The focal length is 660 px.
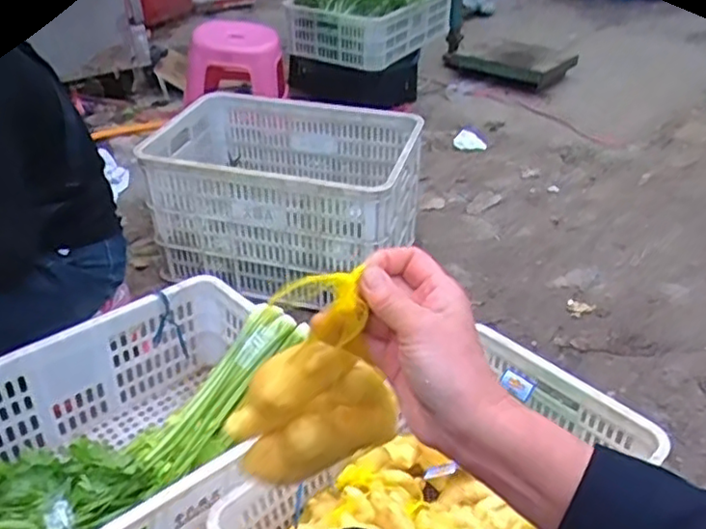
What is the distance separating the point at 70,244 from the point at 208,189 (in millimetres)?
399

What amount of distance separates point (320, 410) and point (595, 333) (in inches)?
45.41

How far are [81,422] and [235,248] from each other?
532mm

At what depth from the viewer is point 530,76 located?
108.01 inches

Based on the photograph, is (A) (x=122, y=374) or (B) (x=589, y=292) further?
(B) (x=589, y=292)

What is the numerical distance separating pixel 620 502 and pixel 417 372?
12.6 centimetres

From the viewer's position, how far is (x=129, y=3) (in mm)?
2366

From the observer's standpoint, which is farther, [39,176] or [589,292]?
[589,292]

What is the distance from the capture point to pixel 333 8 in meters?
2.24

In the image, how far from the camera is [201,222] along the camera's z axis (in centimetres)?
155.5

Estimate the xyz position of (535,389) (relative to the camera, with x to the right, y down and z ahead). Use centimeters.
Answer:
(32.0, 21.9, 116.0)

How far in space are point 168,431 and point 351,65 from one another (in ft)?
5.19

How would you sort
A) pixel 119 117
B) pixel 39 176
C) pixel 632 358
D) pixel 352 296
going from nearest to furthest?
pixel 352 296 < pixel 39 176 < pixel 632 358 < pixel 119 117

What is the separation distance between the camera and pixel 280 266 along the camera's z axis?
1.55 metres

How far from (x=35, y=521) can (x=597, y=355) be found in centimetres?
110.2

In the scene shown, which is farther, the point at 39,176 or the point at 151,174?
the point at 151,174

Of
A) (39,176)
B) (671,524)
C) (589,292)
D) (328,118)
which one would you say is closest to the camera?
(671,524)

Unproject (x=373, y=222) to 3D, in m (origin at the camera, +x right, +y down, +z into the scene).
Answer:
(0.044, -0.089, 1.407)

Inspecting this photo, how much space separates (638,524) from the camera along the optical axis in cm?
34.7

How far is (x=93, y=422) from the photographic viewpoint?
1227 millimetres

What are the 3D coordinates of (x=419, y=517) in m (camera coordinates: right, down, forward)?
(0.098, 0.375, 0.980)

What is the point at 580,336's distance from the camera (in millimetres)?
1467

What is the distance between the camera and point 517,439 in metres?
0.36
